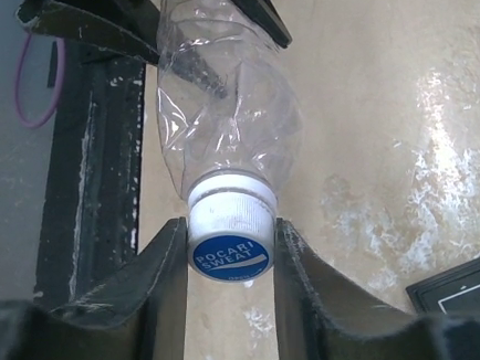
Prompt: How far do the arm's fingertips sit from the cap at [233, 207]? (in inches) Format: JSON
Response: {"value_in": 0.6}

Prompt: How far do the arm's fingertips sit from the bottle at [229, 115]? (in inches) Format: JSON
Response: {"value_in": 1.7}

